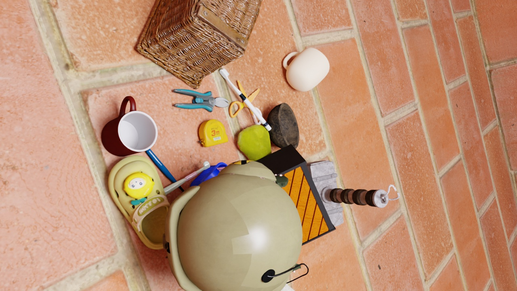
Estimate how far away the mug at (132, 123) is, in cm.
67.8
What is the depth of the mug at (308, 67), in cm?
102.2
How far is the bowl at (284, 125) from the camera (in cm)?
95.2
